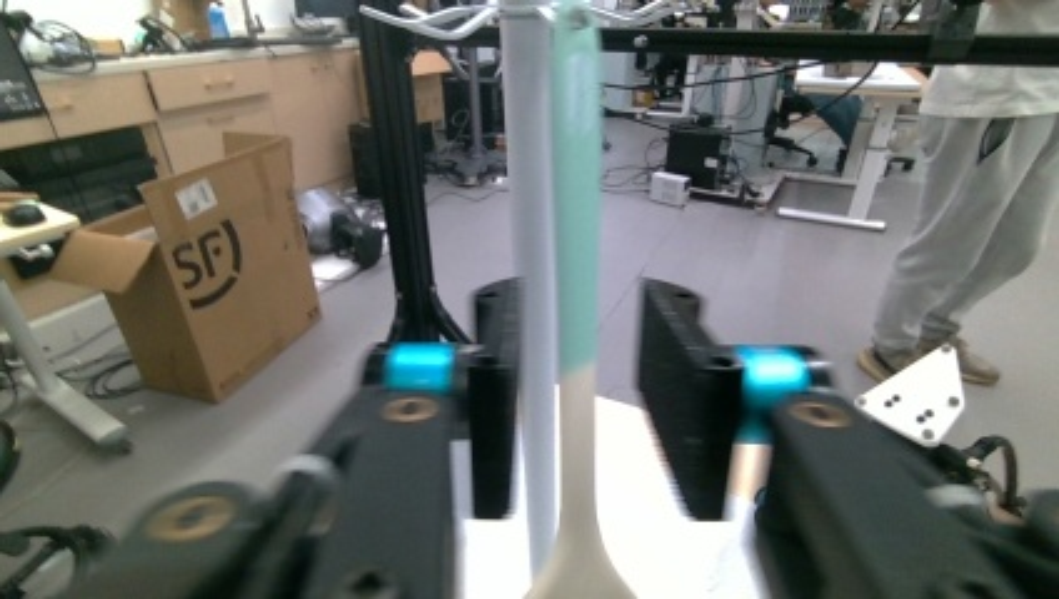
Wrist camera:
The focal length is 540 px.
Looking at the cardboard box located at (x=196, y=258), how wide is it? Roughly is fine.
about 62 centimetres

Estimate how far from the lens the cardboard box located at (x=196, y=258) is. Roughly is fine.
about 145 centimetres

